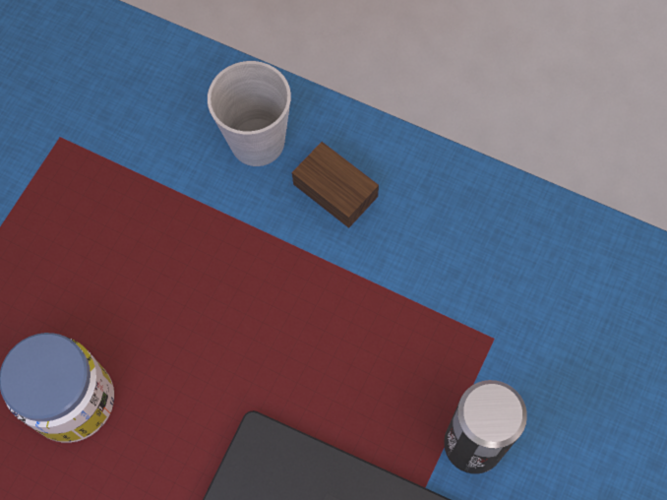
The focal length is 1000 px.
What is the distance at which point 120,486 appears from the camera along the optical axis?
0.881 meters

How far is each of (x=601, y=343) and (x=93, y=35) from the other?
0.602 metres

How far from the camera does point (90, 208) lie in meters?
0.981

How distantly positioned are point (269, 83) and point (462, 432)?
15.22 inches

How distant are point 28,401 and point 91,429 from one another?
0.084 m

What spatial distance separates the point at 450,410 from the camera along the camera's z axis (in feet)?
2.955

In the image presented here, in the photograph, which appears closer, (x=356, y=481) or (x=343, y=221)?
(x=356, y=481)

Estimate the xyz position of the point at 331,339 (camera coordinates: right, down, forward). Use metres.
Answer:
(-0.002, 0.083, 0.928)

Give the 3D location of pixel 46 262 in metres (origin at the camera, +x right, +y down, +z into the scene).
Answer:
(-0.276, 0.012, 0.961)

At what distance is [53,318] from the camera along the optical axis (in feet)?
3.083

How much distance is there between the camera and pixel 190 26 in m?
2.007

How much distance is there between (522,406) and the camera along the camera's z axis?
0.767m

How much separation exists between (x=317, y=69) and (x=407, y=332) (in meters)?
1.126

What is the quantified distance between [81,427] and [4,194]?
0.268m

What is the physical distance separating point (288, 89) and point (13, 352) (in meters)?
0.338

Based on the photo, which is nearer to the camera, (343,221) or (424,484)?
(424,484)

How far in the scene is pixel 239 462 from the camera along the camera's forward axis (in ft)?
2.872

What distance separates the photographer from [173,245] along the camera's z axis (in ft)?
3.165

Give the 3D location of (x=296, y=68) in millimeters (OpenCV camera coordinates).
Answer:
(-72, -356, 1966)

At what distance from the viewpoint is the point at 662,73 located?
1.947 metres
